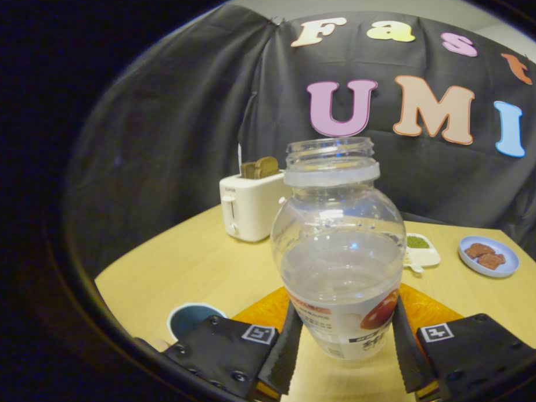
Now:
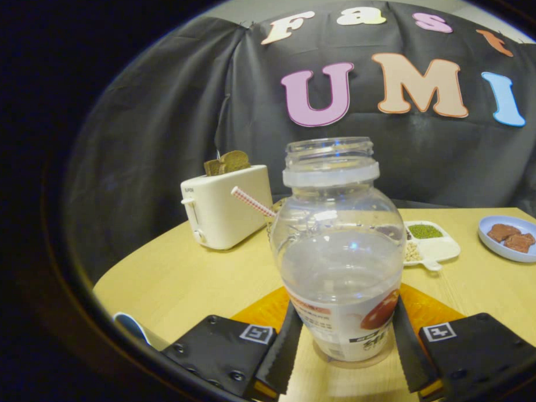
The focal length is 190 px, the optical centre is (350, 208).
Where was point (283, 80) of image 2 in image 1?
[309, 87]
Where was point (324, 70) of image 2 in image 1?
[349, 84]
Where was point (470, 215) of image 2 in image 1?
[456, 232]
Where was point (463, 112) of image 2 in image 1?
[468, 140]
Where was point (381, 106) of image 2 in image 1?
[395, 127]
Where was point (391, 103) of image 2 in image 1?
[405, 126]
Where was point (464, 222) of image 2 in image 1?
[449, 238]
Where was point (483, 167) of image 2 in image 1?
[477, 190]
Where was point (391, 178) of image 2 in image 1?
[396, 193]
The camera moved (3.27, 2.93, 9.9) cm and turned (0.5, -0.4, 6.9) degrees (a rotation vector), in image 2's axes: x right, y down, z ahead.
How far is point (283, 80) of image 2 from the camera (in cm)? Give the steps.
Same point in image 1: (309, 87)
Lens distortion: too large to triangulate
Depth ≈ 57.1 cm
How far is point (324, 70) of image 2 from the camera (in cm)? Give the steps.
Same point in image 1: (349, 84)
Lens distortion: too large to triangulate
Depth ≈ 53.0 cm
